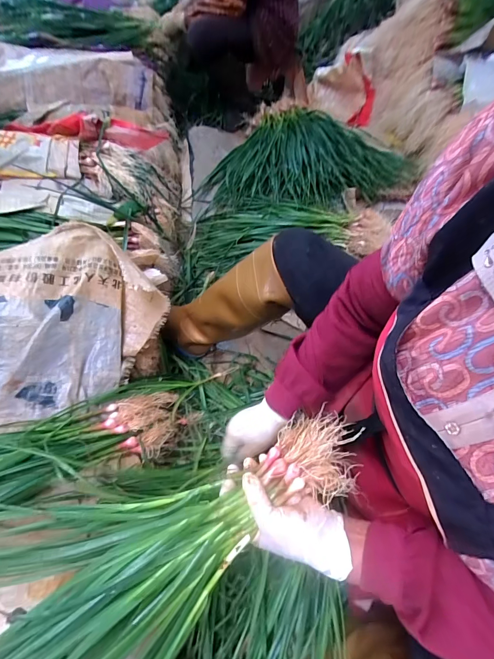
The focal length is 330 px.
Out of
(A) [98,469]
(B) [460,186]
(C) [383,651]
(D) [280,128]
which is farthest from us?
(D) [280,128]

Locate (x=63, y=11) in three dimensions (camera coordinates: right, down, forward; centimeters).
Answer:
(-76.0, -131.9, 138.1)

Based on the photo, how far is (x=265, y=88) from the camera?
175.1 cm

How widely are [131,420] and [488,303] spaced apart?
556 millimetres

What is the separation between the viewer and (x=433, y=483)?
25.3 centimetres

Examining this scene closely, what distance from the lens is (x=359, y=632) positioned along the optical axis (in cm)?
40.9

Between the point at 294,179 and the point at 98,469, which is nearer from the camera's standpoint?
the point at 98,469

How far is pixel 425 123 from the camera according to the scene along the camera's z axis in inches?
46.96

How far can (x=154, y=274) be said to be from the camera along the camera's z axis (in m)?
0.733

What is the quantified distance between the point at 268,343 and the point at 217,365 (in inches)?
5.92

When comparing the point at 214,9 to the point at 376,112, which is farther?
the point at 376,112

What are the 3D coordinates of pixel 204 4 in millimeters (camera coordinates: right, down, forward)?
(-165, -1258, 1290)

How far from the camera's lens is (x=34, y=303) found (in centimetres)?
57.5

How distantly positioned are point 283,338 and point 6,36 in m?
1.697

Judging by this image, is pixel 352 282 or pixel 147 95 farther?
pixel 147 95

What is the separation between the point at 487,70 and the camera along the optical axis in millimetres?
1115

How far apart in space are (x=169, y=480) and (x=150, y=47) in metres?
1.912

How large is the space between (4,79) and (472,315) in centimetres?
156.6

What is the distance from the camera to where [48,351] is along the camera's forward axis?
0.571 metres

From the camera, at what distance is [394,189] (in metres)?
1.209

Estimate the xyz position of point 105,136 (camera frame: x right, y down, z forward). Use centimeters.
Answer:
(-38.3, -52.3, 90.1)

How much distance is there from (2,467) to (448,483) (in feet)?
1.842

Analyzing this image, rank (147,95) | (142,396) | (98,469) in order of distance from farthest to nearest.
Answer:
(147,95)
(142,396)
(98,469)
